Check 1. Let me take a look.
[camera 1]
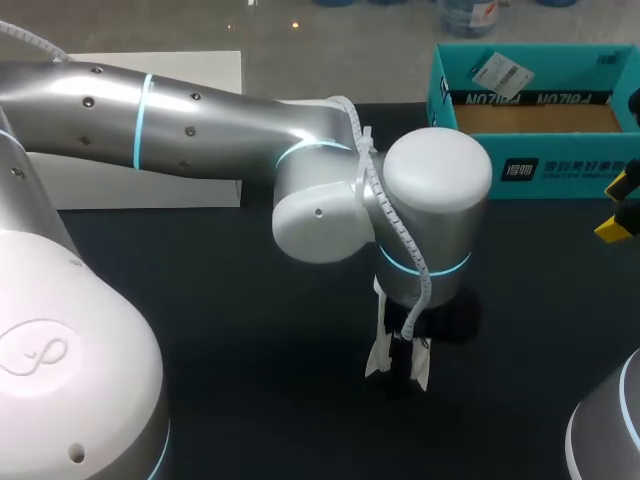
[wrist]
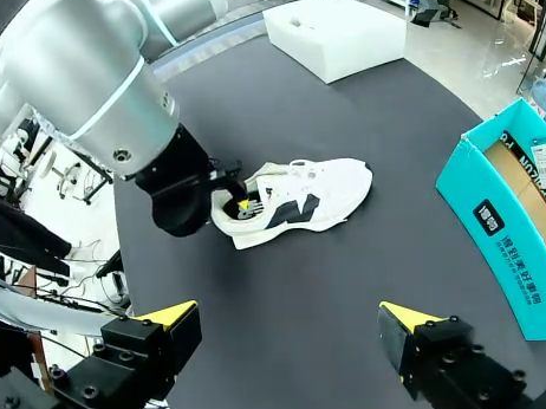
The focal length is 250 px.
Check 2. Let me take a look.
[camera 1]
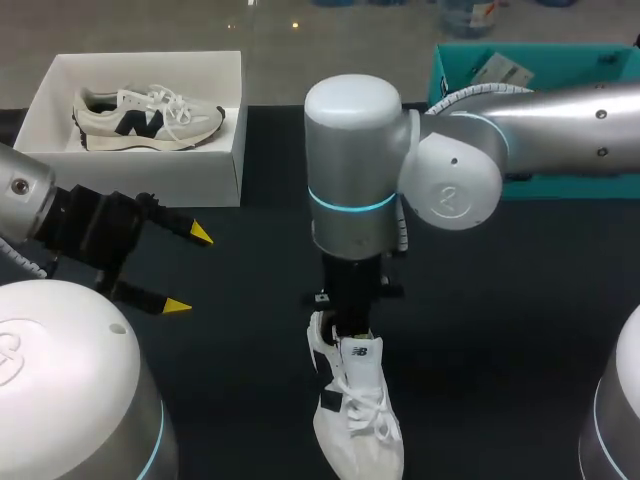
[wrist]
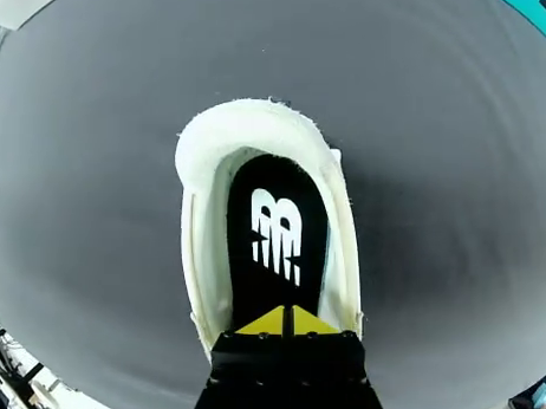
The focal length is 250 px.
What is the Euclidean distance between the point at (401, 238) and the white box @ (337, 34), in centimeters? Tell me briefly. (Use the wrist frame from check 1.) About 49.7 centimetres.
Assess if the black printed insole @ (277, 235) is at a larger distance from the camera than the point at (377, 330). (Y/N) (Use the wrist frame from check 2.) N.
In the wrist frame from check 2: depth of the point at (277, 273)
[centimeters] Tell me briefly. Its depth is about 13.5 centimetres.
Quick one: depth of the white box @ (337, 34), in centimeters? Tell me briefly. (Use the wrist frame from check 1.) I'd say 49.4 centimetres.
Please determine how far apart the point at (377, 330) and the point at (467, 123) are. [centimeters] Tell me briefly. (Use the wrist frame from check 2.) Close to 20.5 centimetres.
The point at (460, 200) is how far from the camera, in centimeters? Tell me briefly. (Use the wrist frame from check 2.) Around 17.0 centimetres.
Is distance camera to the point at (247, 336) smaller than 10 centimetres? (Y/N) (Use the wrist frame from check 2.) Y.
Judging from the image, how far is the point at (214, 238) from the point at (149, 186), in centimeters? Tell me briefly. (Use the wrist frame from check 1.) About 24.2 centimetres.
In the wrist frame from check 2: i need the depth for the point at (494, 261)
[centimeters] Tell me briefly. It's about 17.4 centimetres away.
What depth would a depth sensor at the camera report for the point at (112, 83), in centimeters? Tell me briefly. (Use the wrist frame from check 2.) Somewhere near 17.5 centimetres.
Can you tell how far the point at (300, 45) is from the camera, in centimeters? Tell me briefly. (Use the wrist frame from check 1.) Close to 60.5 centimetres.
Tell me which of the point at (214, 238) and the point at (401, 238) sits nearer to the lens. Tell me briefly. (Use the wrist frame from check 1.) The point at (401, 238) is the nearer one.
